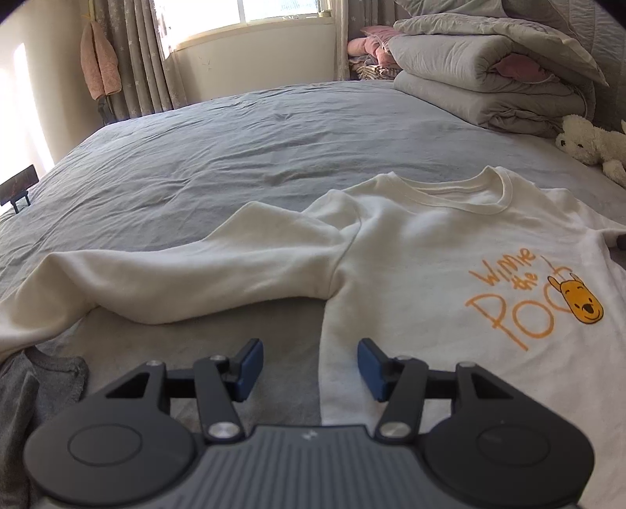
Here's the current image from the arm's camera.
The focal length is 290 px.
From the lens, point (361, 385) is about 147 millimeters away.
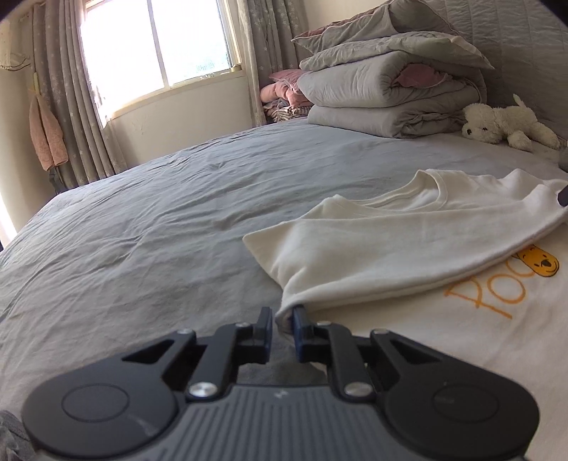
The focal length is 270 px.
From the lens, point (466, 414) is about 44 millimeters away.
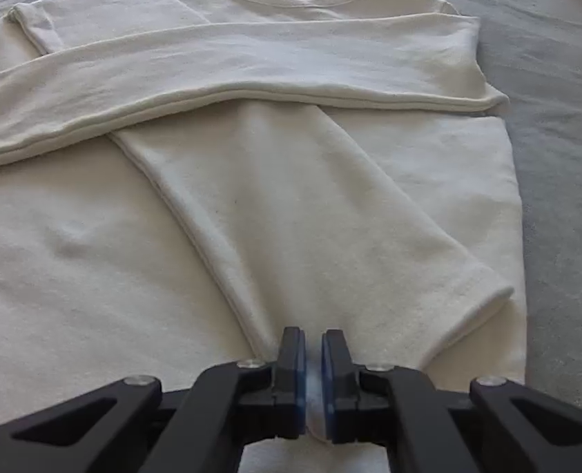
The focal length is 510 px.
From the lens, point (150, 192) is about 205 millimeters away.
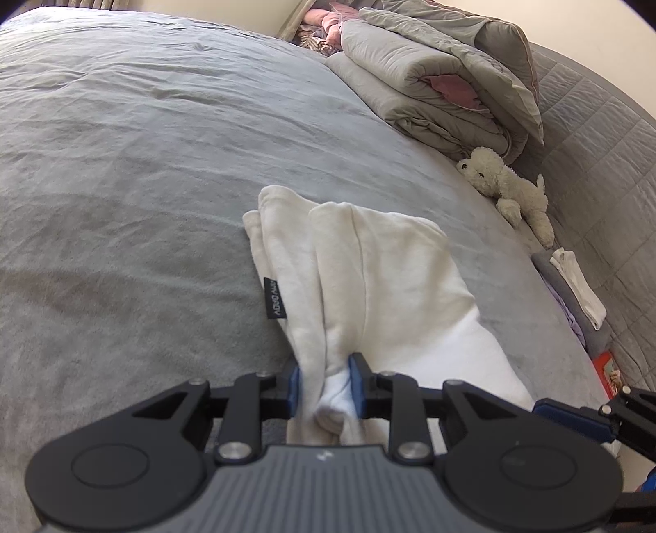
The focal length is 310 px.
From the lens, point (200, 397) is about 82 millimeters away.
